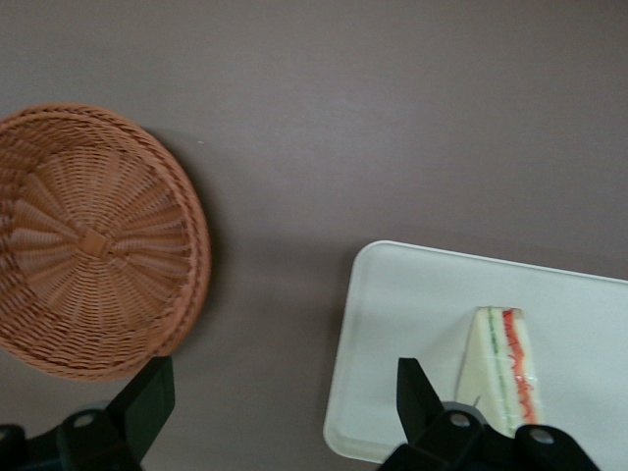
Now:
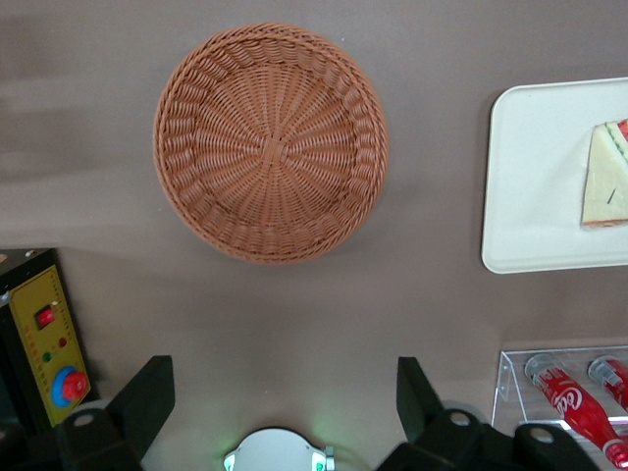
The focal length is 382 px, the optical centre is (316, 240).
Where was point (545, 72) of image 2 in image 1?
[423, 232]
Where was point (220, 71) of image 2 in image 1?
[52, 143]
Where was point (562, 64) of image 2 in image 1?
[444, 228]
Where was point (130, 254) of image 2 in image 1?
out of view
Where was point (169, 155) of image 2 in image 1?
out of view
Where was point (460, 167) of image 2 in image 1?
[313, 315]
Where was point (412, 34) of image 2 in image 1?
[277, 155]
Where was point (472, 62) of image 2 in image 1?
[341, 200]
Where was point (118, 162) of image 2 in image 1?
out of view
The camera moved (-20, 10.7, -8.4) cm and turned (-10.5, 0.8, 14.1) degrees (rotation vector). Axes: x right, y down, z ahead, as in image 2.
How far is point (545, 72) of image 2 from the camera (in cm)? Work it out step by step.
In image 1: (423, 232)
Lens distortion: small
With the camera's turn undone = (423, 232) rotated by (10.5, -0.8, -14.1) degrees = (406, 136)
Parallax in x = 406 - 545 = -139 px
Pixels from centre = 406 - 316 = 90 px
Depth = (focal length × move right - pixels from centre × move ahead) / parallax = (382 × (-20) - 90 × (-8.4)) / (-139) = (-7640 - (-756)) / (-139) = -6884 / (-139) = 49.5 cm
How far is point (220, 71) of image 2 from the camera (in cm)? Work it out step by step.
In image 1: (52, 143)
Lens distortion: small
With the camera's turn undone = (52, 143) rotated by (10.5, -0.8, -14.1) degrees = (5, 138)
Parallax in x = 5 - 220 = -215 px
Pixels from centre = 5 - 316 = -311 px
Depth = (focal length × move right - pixels from centre × move ahead) / parallax = (382 × (-20) - (-311) × (-8.4)) / (-215) = (-7640 - 2612.4) / (-215) = -10252.4 / (-215) = 47.7 cm
